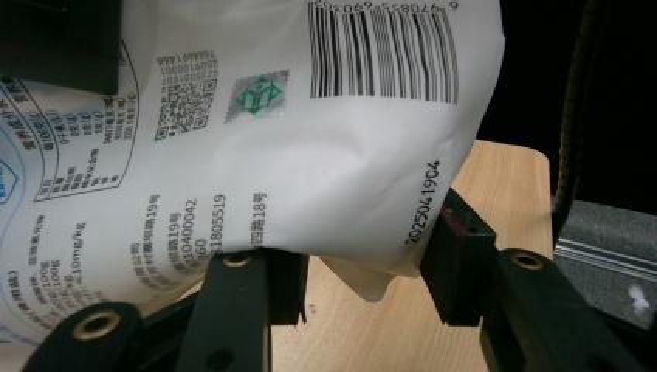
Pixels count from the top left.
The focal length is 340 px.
Prompt: Nearer to camera: the barcode at [372, 53], or the surface at [433, 323]?
Response: The barcode at [372, 53]

Prompt: the camera and the surface at [640, 298] less than 36cm apart?
Response: No

Prompt: farther from camera: the surface at [318, 344] than the surface at [197, 161]?
Response: Yes

Prompt: Estimate depth: the surface at [113, 205]. Measure in centimeters. No need to be exact.
Response: About 7cm

Prompt: Next, the distance between the surface at [318, 344] and the barcode at [372, 53]. Measure in centimeters. No need to be exact.
Response: About 18cm

Prompt: Can you tell how far the surface at [327, 140] is from the camera, in centimeters? No need to be exact.
Response: About 7cm

Prompt: Looking at this photo, what's the depth of the surface at [134, 273], in centimeters? No need to be exact.
Response: About 7cm

